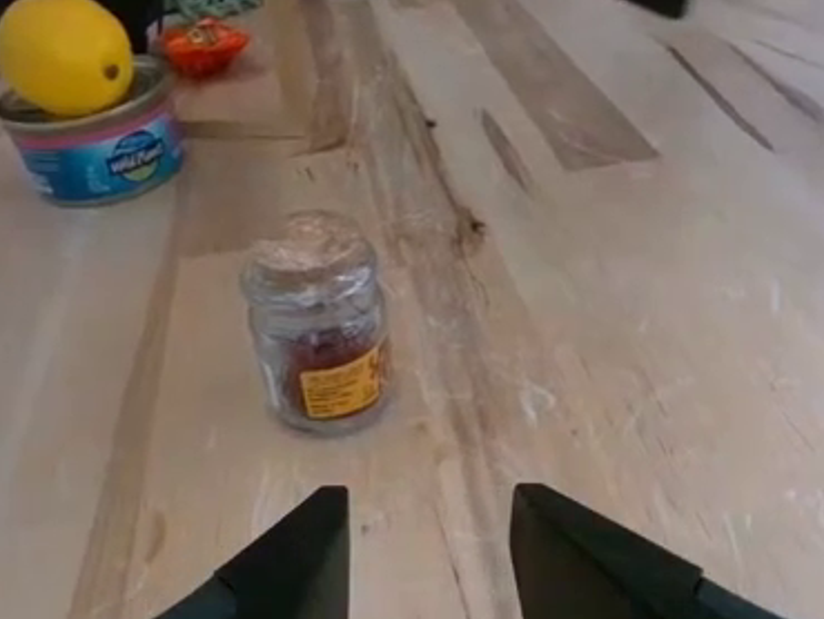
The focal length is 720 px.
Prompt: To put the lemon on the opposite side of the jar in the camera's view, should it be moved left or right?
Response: right

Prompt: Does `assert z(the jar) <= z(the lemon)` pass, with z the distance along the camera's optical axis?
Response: yes

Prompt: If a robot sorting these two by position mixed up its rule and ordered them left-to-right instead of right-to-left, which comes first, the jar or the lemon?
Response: the lemon

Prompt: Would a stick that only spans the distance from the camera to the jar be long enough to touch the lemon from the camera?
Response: no

